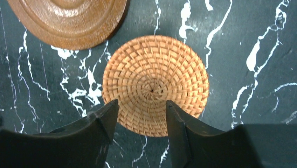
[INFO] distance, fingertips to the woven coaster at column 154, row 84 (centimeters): 2.3
